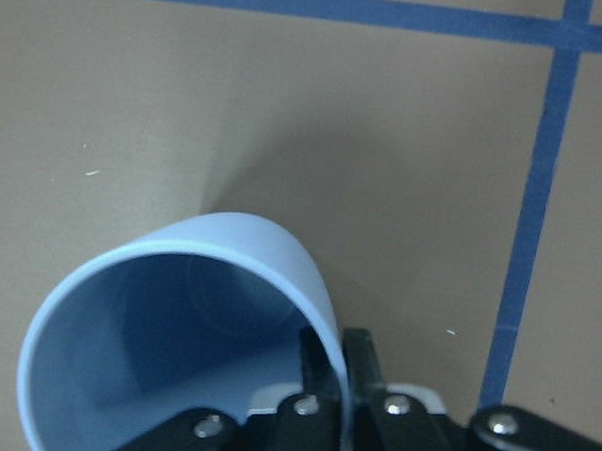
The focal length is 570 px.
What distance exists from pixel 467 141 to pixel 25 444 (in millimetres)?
247

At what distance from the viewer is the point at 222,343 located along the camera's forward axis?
9.24 inches

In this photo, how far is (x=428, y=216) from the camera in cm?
23.1

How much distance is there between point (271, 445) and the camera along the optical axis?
9.9cm

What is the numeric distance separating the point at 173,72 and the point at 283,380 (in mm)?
127

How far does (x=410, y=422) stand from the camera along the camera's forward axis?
0.107 meters

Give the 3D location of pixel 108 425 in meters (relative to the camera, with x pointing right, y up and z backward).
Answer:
(-0.054, -0.057, -0.161)

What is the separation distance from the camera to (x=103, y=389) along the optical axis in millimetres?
166

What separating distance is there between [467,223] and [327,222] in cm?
5.6

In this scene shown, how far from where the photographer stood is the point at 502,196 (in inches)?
8.92

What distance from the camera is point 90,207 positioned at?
0.799 ft

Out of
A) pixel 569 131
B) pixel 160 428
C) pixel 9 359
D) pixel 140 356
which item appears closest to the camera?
pixel 160 428

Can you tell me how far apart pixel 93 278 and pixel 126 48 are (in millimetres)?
115

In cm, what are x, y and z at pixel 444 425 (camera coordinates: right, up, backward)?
(2.8, -3.9, -11.0)

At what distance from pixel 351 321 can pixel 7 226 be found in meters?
0.155

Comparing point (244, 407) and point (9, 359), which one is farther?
point (9, 359)

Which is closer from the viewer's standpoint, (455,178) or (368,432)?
(368,432)

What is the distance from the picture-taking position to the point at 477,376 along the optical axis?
0.245 m

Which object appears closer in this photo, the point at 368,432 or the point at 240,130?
the point at 368,432

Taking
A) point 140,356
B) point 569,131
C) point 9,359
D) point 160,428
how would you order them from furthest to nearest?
point 9,359 → point 569,131 → point 140,356 → point 160,428

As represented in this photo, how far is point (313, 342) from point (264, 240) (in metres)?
0.041

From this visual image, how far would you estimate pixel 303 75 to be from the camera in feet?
0.732

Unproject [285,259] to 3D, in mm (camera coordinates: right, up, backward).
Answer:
(-5, -10, -163)
